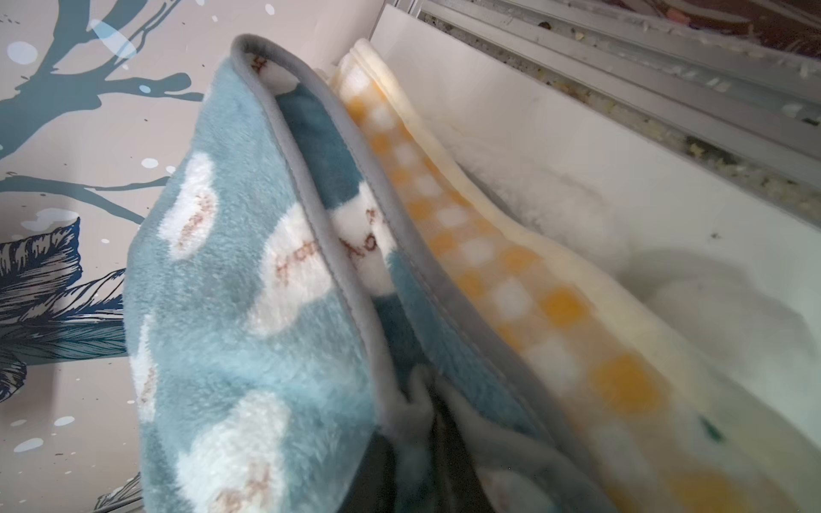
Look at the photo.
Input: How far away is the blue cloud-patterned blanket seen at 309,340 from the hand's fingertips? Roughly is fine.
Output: 2 inches
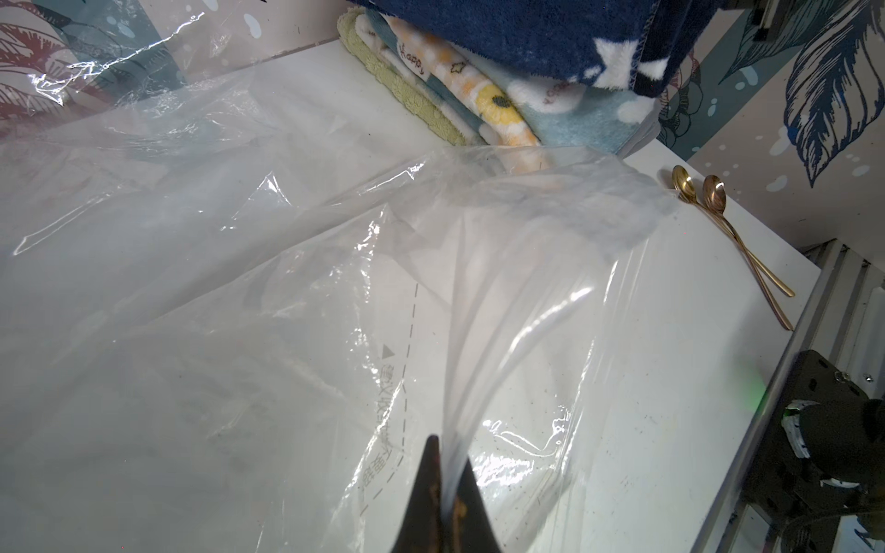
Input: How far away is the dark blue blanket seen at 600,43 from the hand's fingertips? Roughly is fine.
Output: 11 inches
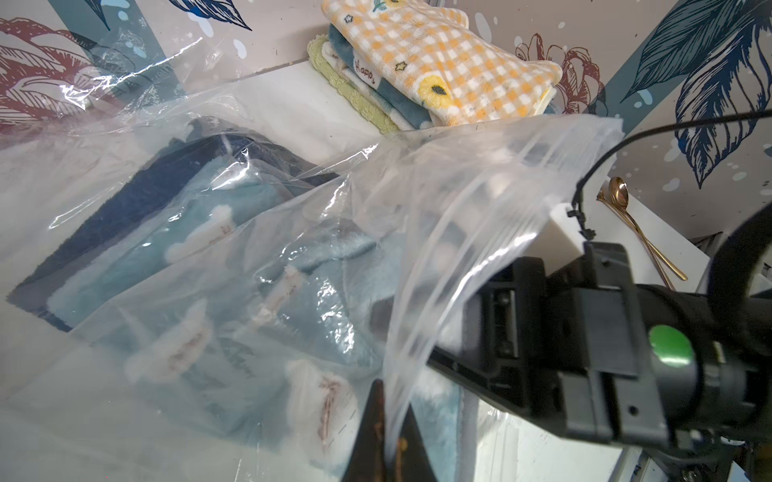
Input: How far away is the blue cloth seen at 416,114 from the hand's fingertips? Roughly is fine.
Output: 14 inches
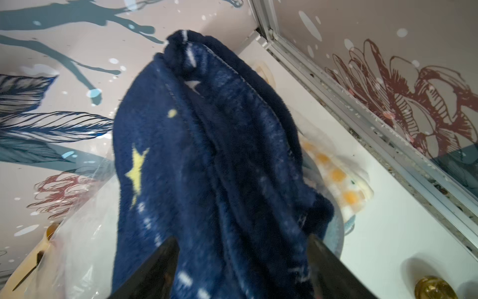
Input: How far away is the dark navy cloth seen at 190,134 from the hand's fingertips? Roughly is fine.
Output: 4 inches
